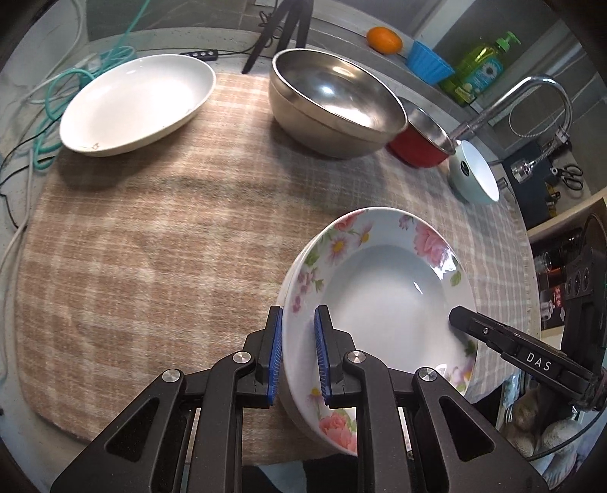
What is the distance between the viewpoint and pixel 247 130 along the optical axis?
0.674ft

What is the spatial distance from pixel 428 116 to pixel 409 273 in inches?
10.26

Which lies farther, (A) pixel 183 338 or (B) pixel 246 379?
(A) pixel 183 338

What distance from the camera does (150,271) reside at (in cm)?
14.3

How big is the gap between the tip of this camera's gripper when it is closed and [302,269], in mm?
27

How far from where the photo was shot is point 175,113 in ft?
0.609

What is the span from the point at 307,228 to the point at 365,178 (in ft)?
0.307

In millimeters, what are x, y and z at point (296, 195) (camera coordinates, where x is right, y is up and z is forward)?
(-2, 49, 199)

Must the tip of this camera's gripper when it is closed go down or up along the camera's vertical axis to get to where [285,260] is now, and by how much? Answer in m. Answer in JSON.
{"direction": "up", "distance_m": 0.028}

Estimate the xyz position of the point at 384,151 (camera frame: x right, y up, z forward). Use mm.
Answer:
(109, 129, 265)

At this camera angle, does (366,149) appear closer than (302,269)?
No

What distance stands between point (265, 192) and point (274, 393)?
15.6cm

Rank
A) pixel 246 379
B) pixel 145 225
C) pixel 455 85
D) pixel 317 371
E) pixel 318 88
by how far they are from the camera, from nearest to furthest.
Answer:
pixel 246 379 → pixel 317 371 → pixel 145 225 → pixel 318 88 → pixel 455 85

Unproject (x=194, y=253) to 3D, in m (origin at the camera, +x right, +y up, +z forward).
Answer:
(-0.076, -0.001, 0.158)

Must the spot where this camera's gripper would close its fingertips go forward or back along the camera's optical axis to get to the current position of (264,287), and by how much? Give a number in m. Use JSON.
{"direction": "forward", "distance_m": 0.038}

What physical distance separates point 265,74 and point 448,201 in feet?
1.147

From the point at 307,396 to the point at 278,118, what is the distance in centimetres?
21.2

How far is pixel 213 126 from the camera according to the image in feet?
0.638

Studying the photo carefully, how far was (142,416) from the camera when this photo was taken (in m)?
0.046

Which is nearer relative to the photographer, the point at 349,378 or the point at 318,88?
the point at 349,378

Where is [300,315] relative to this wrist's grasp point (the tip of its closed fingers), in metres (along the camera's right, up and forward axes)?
(0.001, 0.001, -0.011)

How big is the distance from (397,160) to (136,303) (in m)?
0.319

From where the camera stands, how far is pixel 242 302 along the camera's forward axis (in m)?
0.158

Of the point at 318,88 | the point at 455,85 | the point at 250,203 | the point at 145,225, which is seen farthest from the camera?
the point at 455,85

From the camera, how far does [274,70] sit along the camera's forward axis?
14.7 centimetres

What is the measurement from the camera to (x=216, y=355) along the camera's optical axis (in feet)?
0.462

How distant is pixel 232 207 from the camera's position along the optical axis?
0.180 meters
